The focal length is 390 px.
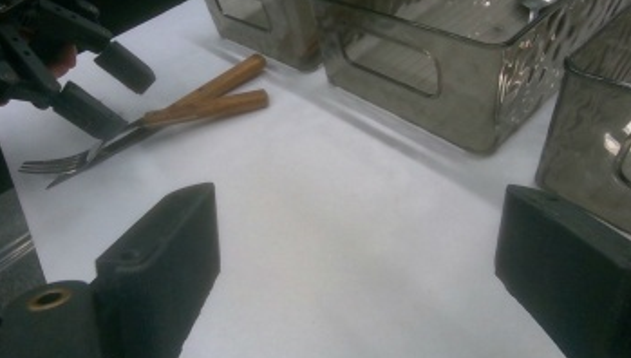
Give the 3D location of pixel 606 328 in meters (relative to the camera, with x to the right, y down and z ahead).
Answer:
(0.050, 0.026, 0.067)

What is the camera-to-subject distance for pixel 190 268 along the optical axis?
0.080 m

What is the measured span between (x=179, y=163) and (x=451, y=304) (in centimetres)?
21.2

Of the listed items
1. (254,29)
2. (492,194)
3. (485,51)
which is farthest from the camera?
(254,29)

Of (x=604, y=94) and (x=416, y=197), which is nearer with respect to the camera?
(x=604, y=94)

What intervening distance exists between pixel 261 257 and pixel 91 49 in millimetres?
210

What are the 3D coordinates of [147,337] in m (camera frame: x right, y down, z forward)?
(-0.028, 0.026, 0.066)

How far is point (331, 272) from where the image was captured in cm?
20.9

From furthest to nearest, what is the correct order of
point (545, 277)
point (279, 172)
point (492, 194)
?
point (279, 172) > point (492, 194) > point (545, 277)

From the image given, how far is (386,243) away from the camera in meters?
0.214

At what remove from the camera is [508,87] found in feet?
0.672

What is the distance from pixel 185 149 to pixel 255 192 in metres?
0.083

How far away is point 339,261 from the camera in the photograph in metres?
0.212

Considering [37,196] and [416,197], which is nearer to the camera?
[416,197]

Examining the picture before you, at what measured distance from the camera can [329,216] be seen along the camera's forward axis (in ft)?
0.768

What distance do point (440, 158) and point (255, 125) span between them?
0.465 ft

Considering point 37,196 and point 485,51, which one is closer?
point 485,51

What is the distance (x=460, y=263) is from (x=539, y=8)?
249 millimetres

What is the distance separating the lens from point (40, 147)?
351 mm

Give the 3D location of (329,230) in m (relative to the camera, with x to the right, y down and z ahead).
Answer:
(0.009, 0.030, 0.227)

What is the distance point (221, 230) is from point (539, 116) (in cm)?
21.5

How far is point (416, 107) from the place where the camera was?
0.827 ft

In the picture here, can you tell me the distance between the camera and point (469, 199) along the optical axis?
0.723 feet
